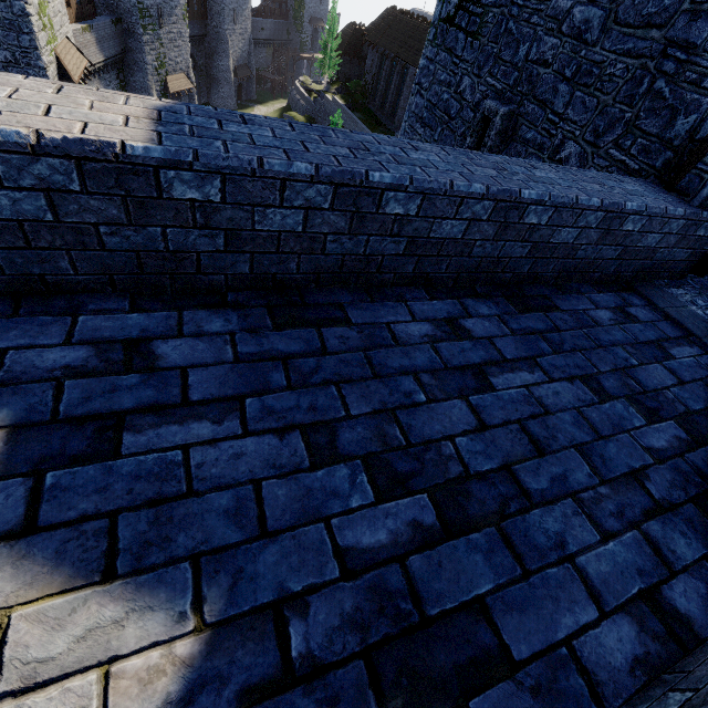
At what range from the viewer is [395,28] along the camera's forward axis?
132ft

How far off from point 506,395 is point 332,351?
1396 mm

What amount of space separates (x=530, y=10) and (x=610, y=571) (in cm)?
877

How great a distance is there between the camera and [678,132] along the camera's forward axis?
182 inches

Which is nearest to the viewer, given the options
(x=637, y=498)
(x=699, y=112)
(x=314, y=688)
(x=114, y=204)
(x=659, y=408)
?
(x=314, y=688)

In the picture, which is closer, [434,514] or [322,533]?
[322,533]

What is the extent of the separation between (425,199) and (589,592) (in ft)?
9.06

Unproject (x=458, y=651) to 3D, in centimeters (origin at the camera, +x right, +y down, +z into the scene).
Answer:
(47, 133, 159)

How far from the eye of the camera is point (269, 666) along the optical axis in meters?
1.41

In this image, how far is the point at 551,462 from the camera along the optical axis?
7.88 ft

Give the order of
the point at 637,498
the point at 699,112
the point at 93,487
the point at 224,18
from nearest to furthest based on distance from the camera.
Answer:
the point at 93,487 < the point at 637,498 < the point at 699,112 < the point at 224,18

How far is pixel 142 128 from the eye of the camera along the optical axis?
2129 millimetres

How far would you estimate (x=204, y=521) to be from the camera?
168cm

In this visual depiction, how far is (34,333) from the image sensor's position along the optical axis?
2178mm

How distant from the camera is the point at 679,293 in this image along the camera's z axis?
195 inches

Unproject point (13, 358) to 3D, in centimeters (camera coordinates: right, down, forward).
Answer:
(-195, 3, 203)

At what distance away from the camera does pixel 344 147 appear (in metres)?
2.78

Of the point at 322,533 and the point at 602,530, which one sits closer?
the point at 322,533

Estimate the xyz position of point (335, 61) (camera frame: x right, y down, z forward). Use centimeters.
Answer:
(-250, -4011, 4853)

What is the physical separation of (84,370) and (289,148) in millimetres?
1947

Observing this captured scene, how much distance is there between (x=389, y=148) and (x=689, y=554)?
357 centimetres

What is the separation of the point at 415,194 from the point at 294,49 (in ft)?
291
